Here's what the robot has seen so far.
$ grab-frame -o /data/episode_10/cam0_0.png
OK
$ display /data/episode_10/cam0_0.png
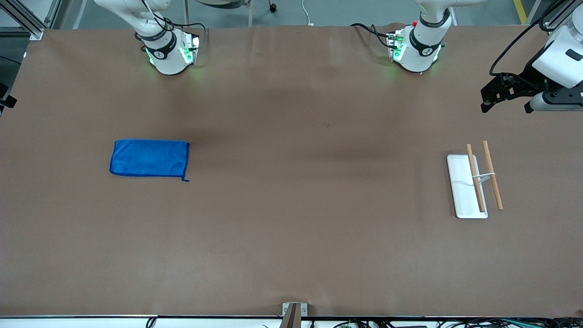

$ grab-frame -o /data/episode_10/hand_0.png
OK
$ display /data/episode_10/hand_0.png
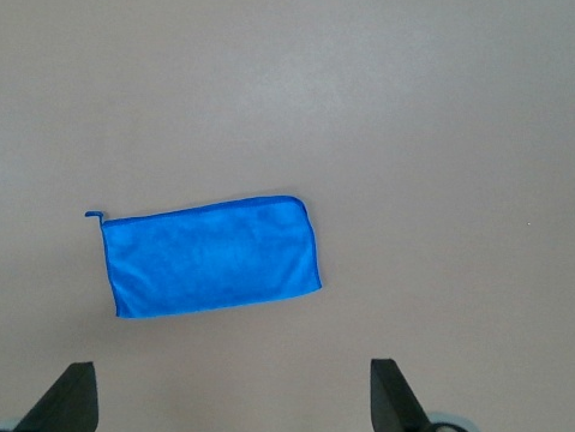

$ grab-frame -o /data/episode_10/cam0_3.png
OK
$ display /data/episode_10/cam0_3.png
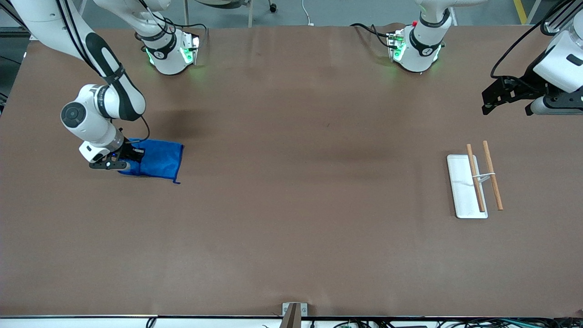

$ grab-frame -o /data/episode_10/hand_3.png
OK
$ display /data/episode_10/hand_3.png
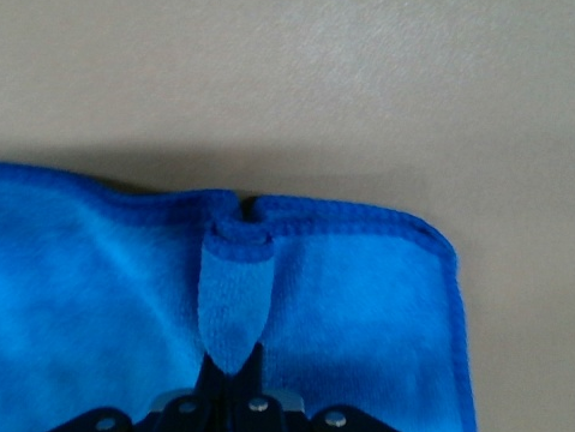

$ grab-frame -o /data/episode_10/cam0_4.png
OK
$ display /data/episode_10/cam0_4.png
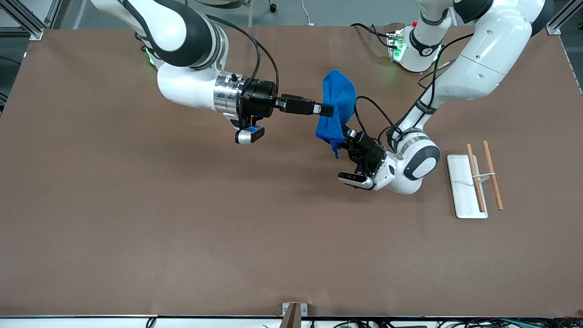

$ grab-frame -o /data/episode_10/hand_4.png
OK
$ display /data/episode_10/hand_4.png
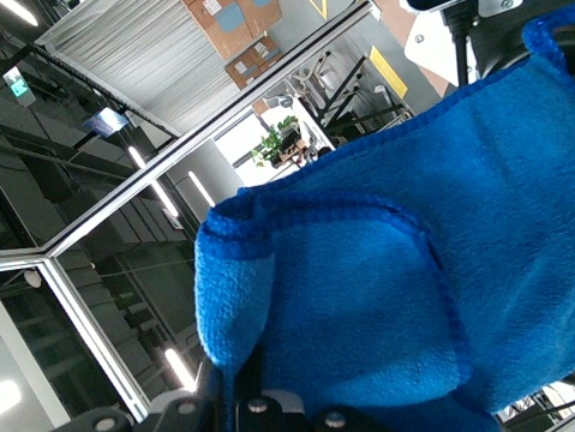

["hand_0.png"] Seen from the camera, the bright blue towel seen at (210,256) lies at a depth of 0.66 m.
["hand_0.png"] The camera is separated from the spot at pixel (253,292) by 0.67 m.
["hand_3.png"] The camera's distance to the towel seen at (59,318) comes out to 0.15 m.
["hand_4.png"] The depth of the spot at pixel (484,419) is 0.15 m.
